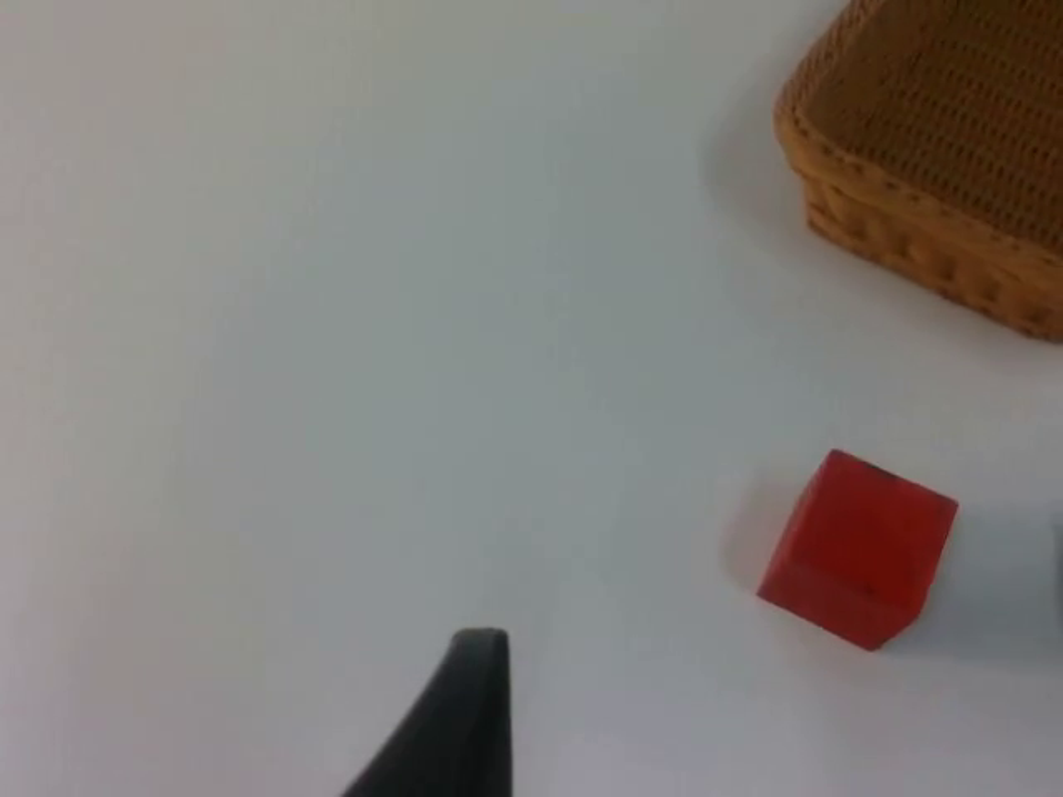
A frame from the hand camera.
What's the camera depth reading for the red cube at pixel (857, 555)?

0.361 m

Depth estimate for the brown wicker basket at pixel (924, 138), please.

0.508 m

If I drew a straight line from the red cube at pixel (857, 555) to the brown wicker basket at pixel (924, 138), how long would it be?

0.250 m

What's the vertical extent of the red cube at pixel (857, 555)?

0.051 m

